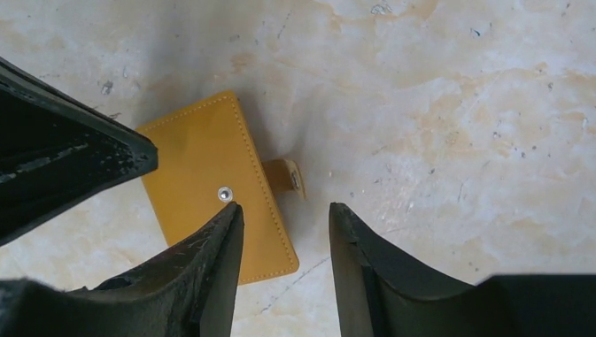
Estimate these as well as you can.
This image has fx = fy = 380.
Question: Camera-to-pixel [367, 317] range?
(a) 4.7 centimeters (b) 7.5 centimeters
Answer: (b)

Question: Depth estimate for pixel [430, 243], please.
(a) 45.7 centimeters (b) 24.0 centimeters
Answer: (b)

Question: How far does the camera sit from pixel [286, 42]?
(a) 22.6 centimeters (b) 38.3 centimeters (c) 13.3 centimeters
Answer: (a)

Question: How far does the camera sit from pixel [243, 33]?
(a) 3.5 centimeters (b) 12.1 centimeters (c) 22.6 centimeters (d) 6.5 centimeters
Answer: (c)

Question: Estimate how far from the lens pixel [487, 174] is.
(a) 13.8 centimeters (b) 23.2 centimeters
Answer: (b)

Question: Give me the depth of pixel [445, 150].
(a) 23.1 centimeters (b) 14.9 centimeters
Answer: (a)

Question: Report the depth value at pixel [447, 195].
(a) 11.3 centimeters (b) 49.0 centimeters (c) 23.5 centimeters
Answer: (c)

